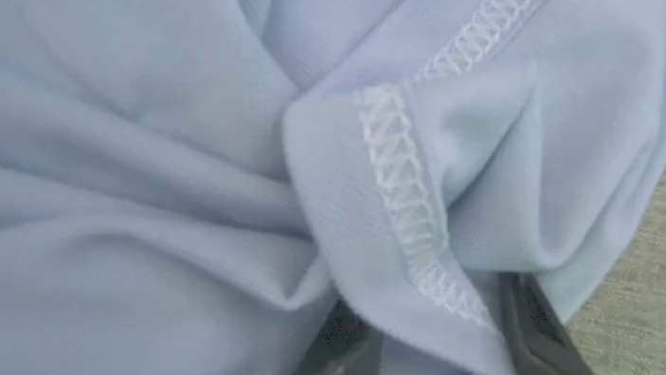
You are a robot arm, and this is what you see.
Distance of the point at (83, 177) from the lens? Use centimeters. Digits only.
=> 11.0
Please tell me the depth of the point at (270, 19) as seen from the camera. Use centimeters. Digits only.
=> 11.7
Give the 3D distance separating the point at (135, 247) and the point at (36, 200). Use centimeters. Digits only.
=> 2.3
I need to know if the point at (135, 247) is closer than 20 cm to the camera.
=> yes
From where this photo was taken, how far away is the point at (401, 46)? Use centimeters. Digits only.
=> 10.4
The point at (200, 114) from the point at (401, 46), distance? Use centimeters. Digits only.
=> 4.5
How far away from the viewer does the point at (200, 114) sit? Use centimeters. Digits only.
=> 10.7
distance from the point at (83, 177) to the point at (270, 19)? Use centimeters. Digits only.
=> 5.4
